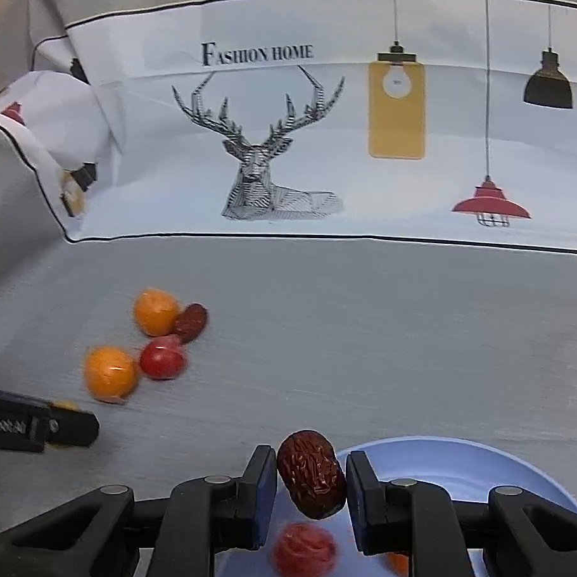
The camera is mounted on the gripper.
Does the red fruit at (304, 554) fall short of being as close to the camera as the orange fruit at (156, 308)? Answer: no
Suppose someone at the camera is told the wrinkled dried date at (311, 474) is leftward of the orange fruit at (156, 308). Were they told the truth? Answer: no
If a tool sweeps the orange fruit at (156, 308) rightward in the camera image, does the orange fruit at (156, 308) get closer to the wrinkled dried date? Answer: yes
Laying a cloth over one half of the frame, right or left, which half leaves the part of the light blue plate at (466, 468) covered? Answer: right
